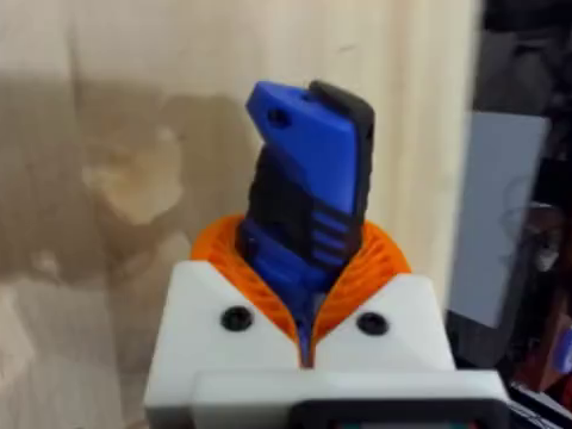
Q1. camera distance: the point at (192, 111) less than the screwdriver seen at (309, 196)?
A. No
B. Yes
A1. A

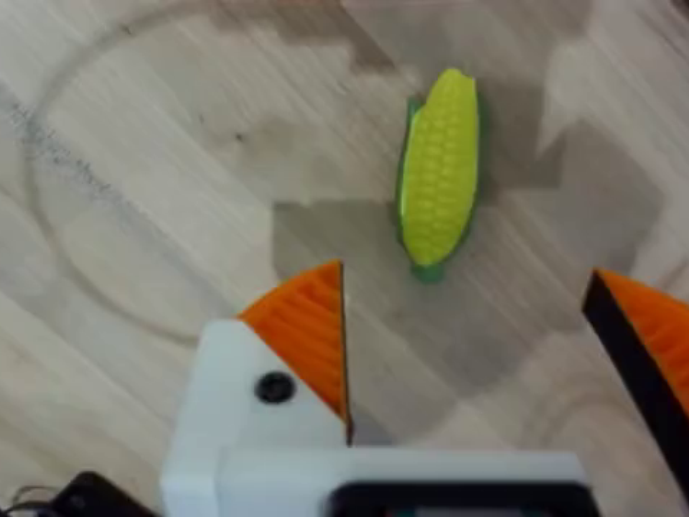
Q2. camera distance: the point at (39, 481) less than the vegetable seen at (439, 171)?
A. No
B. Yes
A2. A

